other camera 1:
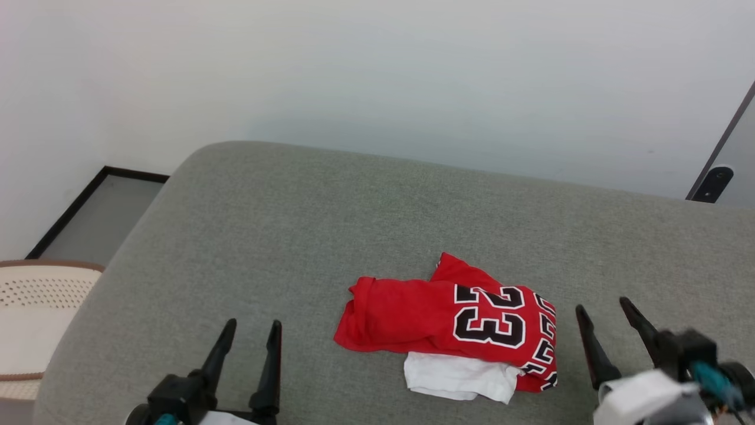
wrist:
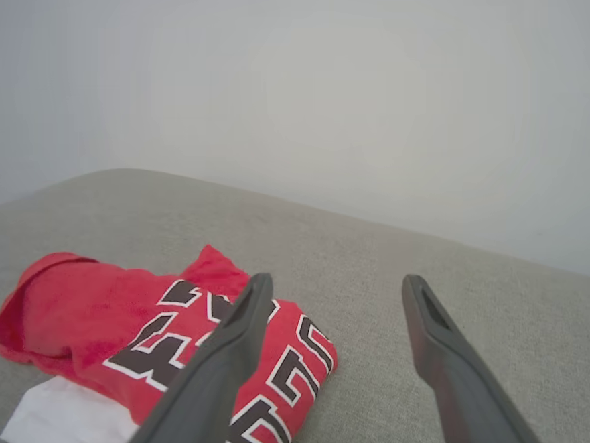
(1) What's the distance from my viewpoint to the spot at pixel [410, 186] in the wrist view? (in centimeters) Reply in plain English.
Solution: The camera is 58 cm from the spot at pixel [410, 186] in the wrist view.
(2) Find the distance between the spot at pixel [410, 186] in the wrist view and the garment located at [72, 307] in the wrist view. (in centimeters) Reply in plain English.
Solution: About 51 cm, straight-line.
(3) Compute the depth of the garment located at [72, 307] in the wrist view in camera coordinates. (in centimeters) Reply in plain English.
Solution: Roughly 23 cm from the viewpoint.
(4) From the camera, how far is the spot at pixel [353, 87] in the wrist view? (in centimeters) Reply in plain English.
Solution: Maybe 55 cm.
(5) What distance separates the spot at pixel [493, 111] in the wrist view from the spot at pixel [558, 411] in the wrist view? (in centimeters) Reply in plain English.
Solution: Close to 41 cm.
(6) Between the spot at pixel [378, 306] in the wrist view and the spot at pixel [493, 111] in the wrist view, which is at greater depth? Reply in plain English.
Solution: It's the spot at pixel [493, 111] in the wrist view.
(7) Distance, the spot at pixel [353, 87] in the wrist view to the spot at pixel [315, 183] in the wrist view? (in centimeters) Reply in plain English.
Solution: About 20 cm.
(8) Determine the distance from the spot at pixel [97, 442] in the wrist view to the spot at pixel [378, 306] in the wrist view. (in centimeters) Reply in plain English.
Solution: roughly 21 cm
